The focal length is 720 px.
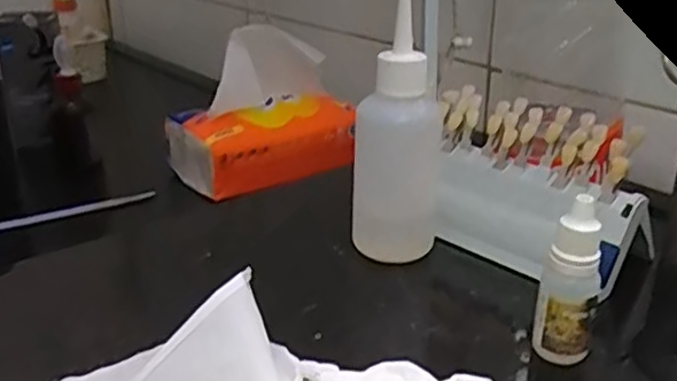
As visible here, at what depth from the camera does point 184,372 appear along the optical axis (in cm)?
26.8

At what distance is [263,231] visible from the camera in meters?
0.46

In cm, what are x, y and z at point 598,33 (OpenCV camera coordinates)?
(16.1, -9.7, 44.8)

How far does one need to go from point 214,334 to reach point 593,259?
0.16 metres

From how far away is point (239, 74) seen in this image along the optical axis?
2.146 ft

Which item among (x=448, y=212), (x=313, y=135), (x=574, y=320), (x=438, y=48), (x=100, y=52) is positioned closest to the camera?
(x=574, y=320)

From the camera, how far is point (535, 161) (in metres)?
0.41

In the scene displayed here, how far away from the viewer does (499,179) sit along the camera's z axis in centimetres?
41.5

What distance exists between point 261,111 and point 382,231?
29.8cm

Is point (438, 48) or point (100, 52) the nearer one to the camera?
point (438, 48)

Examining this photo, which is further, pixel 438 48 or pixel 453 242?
pixel 438 48

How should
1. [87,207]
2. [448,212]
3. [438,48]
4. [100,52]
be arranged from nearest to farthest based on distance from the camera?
[448,212], [438,48], [87,207], [100,52]

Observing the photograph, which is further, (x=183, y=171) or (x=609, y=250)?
(x=183, y=171)

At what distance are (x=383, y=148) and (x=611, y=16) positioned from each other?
0.588ft

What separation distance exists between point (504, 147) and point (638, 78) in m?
0.12

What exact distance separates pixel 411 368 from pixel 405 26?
181mm

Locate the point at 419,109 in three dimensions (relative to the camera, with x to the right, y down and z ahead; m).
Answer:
(0.042, -0.042, 0.378)

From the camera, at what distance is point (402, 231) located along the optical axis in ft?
1.35

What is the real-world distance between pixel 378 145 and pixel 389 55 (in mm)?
47

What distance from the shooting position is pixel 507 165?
420 mm

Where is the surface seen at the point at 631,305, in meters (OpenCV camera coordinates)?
(0.165, 0.065, 0.405)

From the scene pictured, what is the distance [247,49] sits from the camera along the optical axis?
650 mm

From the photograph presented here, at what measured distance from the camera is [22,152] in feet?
2.44
